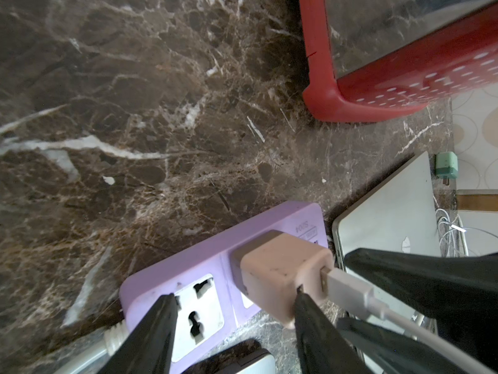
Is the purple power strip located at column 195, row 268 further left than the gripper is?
yes
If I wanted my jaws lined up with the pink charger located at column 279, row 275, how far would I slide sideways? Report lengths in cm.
Approximately 2.2 cm to the right.
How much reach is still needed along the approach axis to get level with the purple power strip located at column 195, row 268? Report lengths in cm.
2.4 cm or so.
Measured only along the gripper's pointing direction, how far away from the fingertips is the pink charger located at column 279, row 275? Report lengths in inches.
0.3 in from the fingertips.
